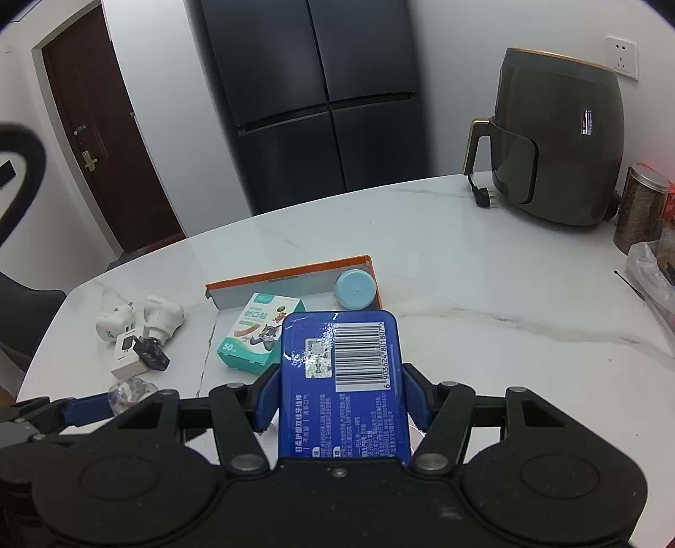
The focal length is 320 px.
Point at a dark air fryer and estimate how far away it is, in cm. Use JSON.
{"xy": [554, 130], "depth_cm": 35.6}
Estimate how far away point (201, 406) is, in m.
0.088
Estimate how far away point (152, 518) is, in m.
0.036
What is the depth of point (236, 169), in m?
1.259
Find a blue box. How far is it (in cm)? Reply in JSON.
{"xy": [343, 402], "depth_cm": 11.9}
